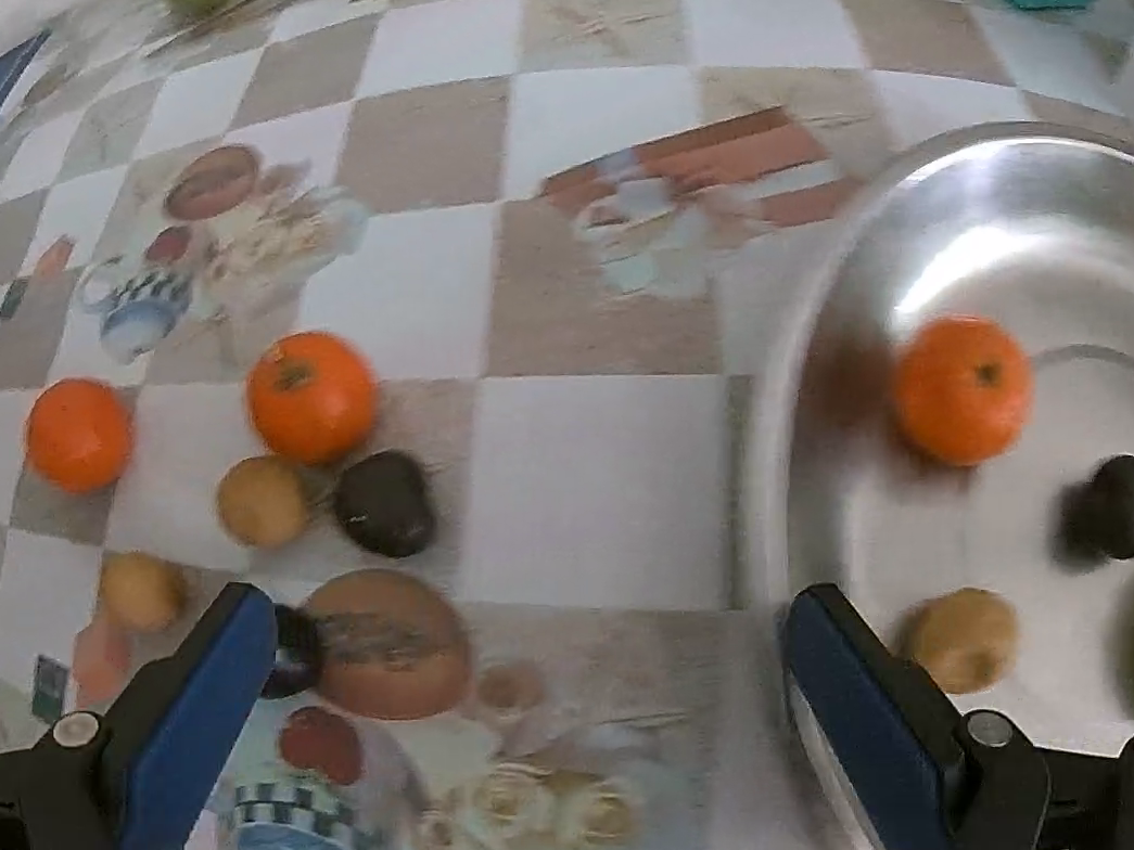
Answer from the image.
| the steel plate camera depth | 149 millimetres. |
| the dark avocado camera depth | 157 millimetres. |
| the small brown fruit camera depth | 162 millimetres. |
